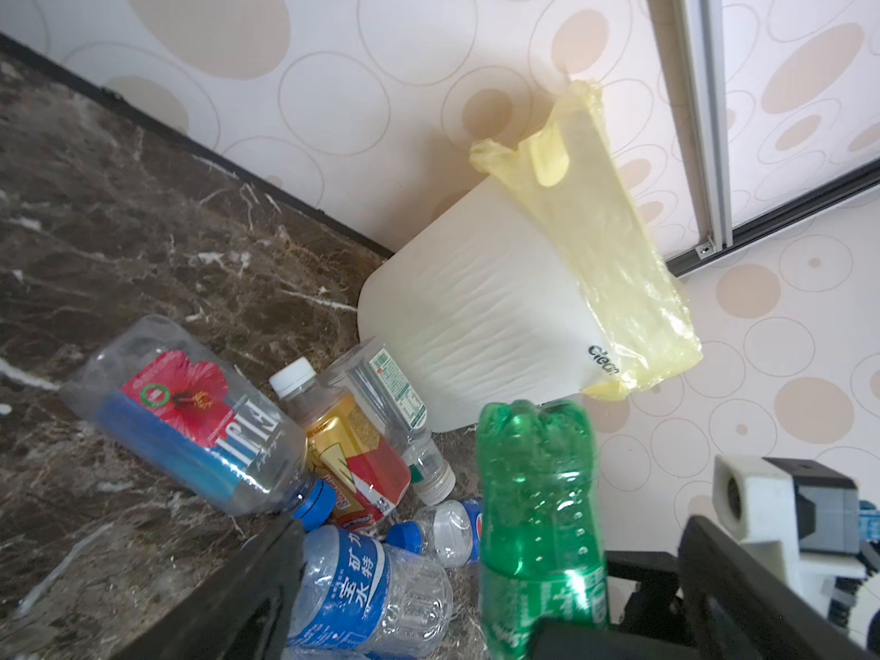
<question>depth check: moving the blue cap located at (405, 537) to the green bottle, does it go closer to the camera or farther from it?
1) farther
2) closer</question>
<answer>2</answer>
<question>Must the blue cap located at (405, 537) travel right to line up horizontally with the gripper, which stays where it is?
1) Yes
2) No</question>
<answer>1</answer>
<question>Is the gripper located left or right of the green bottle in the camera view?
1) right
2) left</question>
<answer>2</answer>
